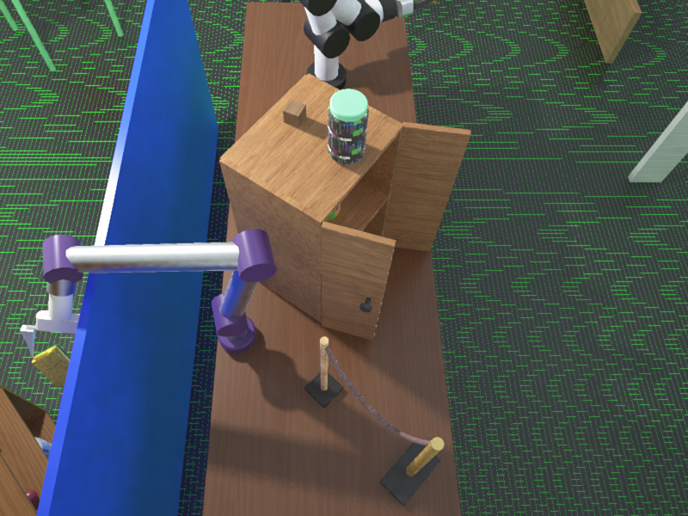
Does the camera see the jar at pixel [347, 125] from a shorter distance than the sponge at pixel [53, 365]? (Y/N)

Y

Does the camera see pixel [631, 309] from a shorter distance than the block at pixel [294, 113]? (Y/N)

N

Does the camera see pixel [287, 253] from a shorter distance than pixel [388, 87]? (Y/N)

Y

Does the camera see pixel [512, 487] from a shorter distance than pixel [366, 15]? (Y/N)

N

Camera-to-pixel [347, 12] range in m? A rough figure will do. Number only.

1.6

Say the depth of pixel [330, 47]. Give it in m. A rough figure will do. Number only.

1.6

